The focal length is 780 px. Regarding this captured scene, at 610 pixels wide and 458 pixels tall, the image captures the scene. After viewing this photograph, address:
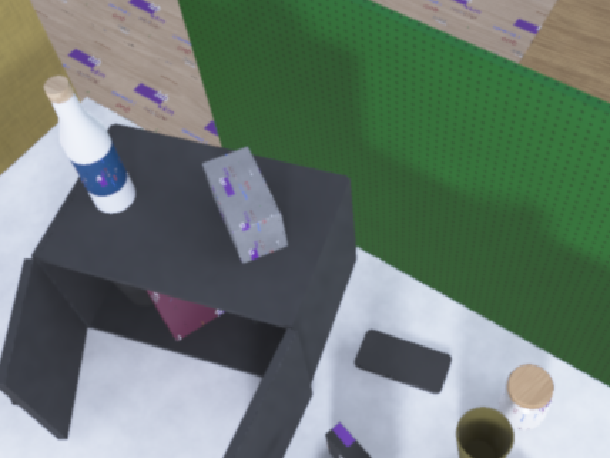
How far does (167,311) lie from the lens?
1197mm

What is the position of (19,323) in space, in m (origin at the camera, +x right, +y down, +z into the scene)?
(-0.381, 0.126, 1.071)

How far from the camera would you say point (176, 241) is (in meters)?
1.115

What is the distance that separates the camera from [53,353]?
1.174 meters

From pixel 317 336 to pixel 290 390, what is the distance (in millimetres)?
126

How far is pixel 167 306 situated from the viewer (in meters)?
1.187

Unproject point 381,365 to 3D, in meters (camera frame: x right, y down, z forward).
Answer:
(0.119, 0.214, 1.216)

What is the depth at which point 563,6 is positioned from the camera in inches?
86.69

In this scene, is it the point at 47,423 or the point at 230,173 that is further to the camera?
the point at 47,423

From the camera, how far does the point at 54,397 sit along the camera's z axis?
1.171m

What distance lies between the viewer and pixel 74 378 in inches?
49.11

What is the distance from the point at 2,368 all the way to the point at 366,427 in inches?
20.35

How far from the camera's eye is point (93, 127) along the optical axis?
40.67 inches

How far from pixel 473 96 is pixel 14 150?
1309mm

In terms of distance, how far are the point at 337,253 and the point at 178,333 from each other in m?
0.292
